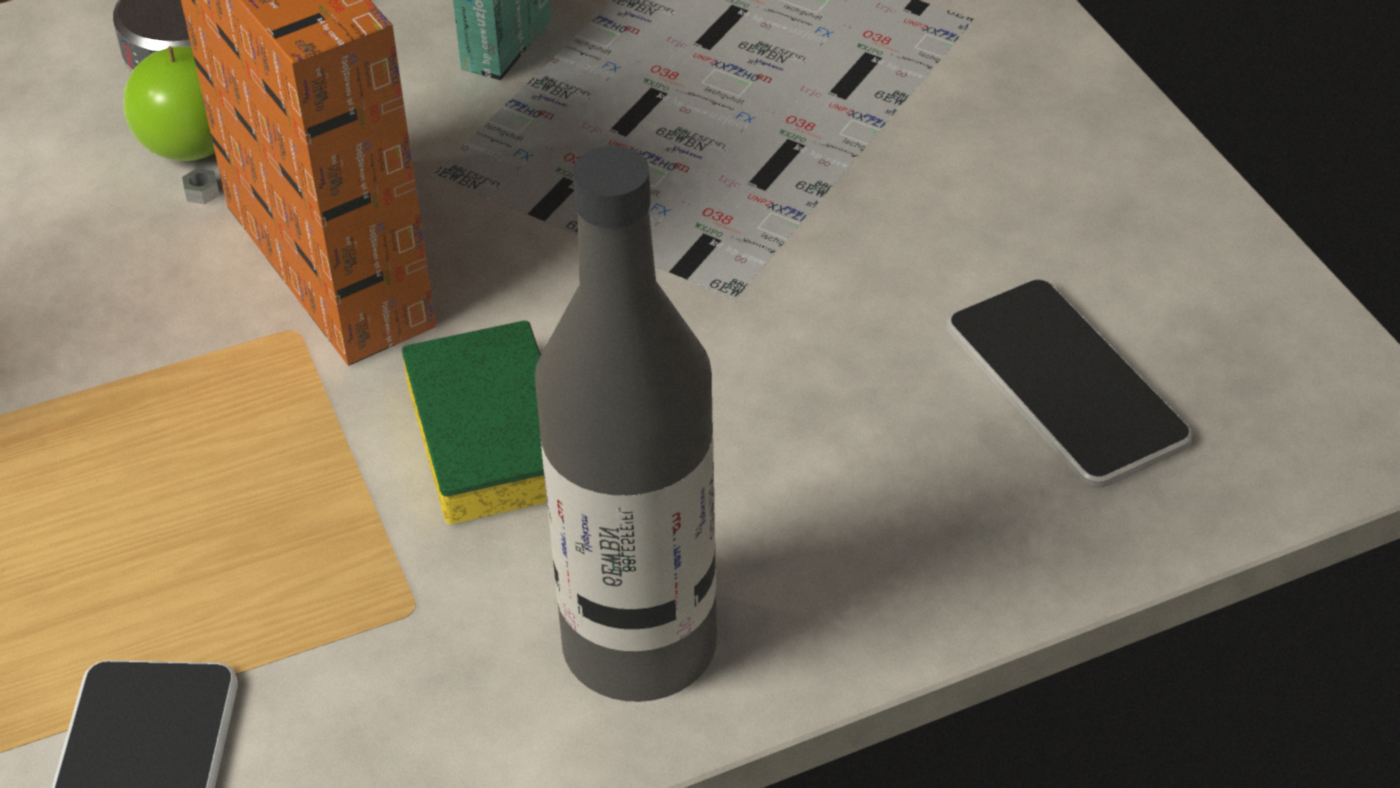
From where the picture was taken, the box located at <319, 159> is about 1138 millimeters away.
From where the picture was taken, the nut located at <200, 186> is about 1333 millimeters away.
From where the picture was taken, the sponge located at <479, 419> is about 1175 millimeters away.
